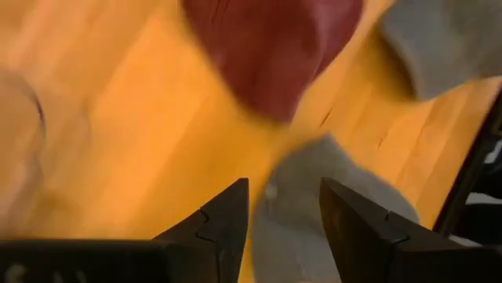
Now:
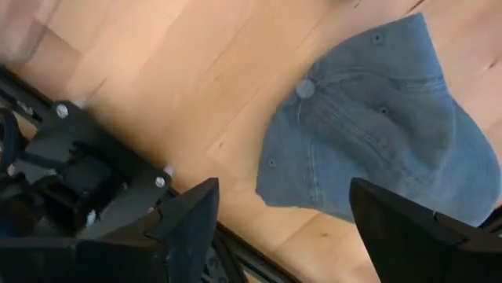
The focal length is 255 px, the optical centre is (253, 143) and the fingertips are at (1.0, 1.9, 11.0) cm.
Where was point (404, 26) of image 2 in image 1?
[322, 142]
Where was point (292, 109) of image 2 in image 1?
[265, 209]
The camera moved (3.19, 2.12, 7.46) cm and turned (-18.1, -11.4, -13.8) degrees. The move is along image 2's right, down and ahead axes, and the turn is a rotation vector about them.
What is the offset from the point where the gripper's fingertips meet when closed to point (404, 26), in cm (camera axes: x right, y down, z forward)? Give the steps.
In image 1: (322, 142)
Lens distortion: small
Without the rotation = (322, 142) rotated by (18.1, 11.4, 13.8) degrees = (393, 81)
Parallax in y = 81 − 26 = 55 px
Pixels from centre = 81 − 143 = -62 px
Depth = (focal length × move down − pixels from centre × move ahead) ÷ parallax = (255 × 2.12 − (-62) × 7.46) ÷ 55 = (540.6 − (-462.52)) ÷ 55 = 1003.12 ÷ 55 = 18.2 cm
Right of the camera ≈ 11.0 cm
Down from the camera ≈ -8.5 cm
Offset = (right, down, depth) − fingertips = (11.0, -8.5, 18.2) − (1.0, 1.9, 11.0) = (10.0, -10.4, 7.2) cm
If I closed now, would that point be between the fingertips? no
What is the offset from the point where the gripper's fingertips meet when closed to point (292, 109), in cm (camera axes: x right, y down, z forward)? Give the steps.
In image 1: (265, 209)
Lens distortion: small
Without the rotation = (265, 209) rotated by (18.1, 11.4, 13.8) degrees = (309, 135)
Parallax in y = 135 − 109 = 26 px
Pixels from centre = 135 − 143 = -8 px
Depth = (focal length × move down − pixels from centre × move ahead) ÷ parallax = (255 × 2.12 − (-8) × 7.46) ÷ 26 = (540.6 − (-59.68)) ÷ 26 = 600.28 ÷ 26 = 23.1 cm
Right of the camera = (x − centre x) × depth ÷ focal length = (292 − 253) × 23.1 ÷ 255 = 3.5 cm
Down from the camera = (y − centre y) × depth ÷ focal length = (109 − 143) × 23.1 ÷ 255 = -3.1 cm
Offset = (right, down, depth) − fingertips = (3.5, -3.1, 23.1) − (1.0, 1.9, 11.0) = (2.5, -5.0, 12.1) cm
If I closed now, would that point be between the fingertips? no
